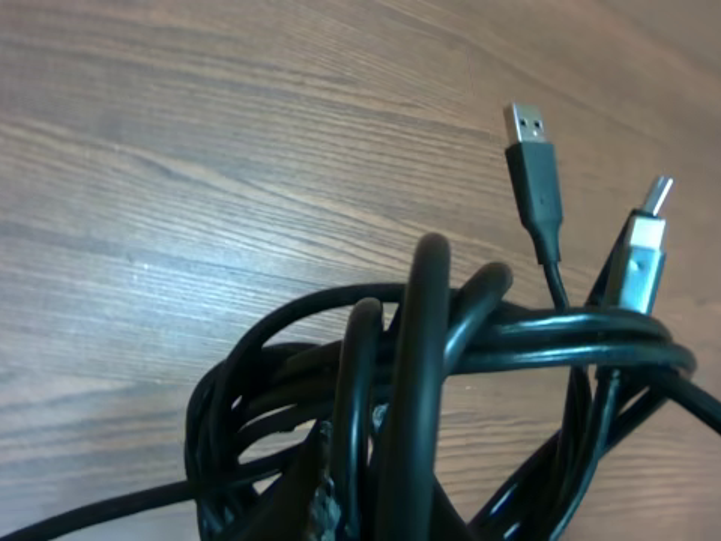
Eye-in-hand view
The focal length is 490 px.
What's the camera depth reading for the USB plug @ (x=532, y=145)? (in centimetres) A rough figure will do. 13
Relative to the camera, is point (x=535, y=27) nearer than point (x=322, y=495)? no
Between point (x=265, y=202) and point (x=582, y=137), how far is it? (in centimetres) A rough figure will do. 39
i need the depth for point (x=582, y=137)
(in centimetres) A rough figure will do. 57
which is deeper point (x=14, y=274) or point (x=512, y=334) point (x=14, y=274)
For the log: distance between the USB plug @ (x=532, y=145) and point (x=535, y=27)? (in centimetres) A rough figure will do. 53
